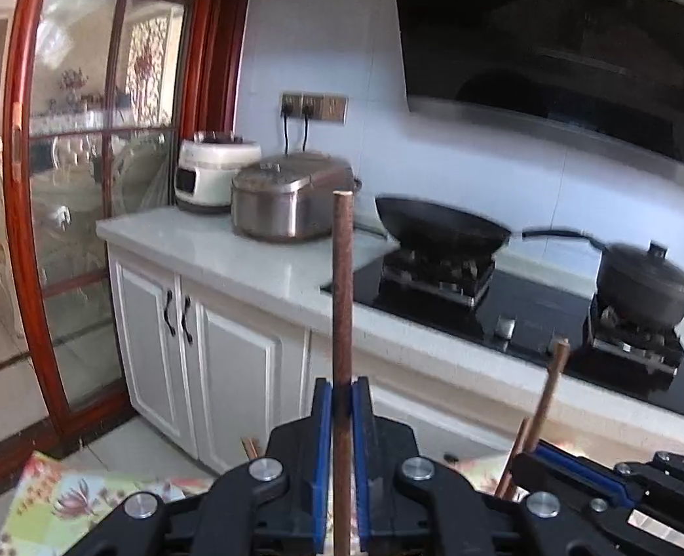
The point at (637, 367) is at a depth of 60 cm.
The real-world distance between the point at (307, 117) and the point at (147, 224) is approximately 62 cm.
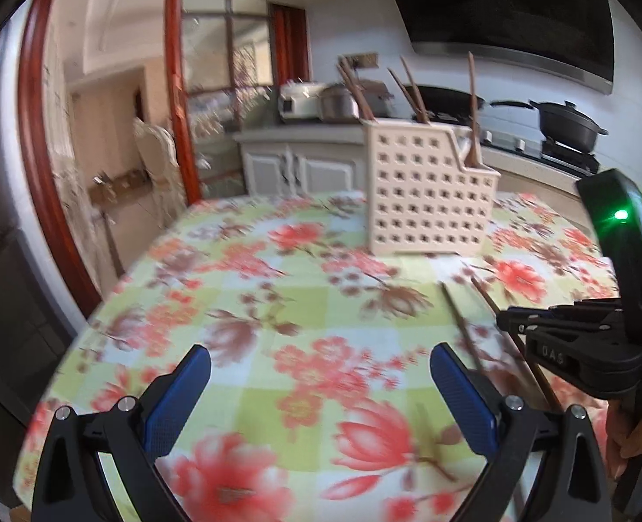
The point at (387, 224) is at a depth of 28 cm.
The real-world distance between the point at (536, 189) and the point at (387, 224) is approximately 50 cm.
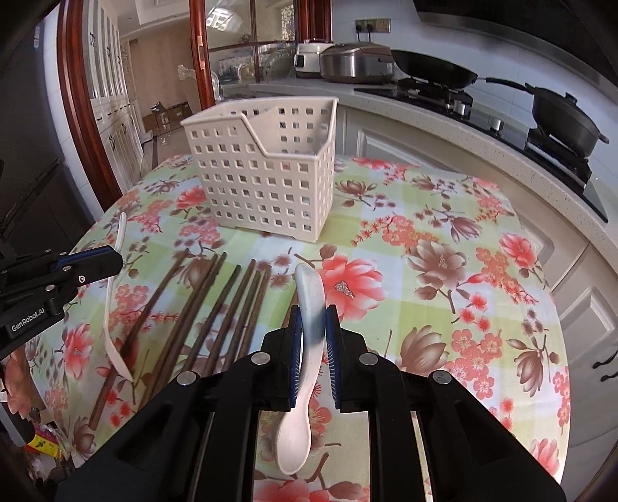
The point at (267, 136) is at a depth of 25 cm.
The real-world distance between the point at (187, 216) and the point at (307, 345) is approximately 30 cm.
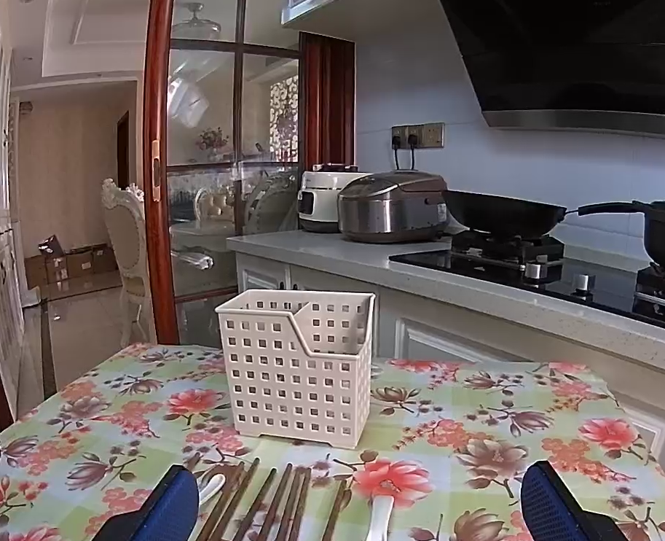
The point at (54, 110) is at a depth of 480 cm.
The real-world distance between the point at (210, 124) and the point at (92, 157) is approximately 468 cm.
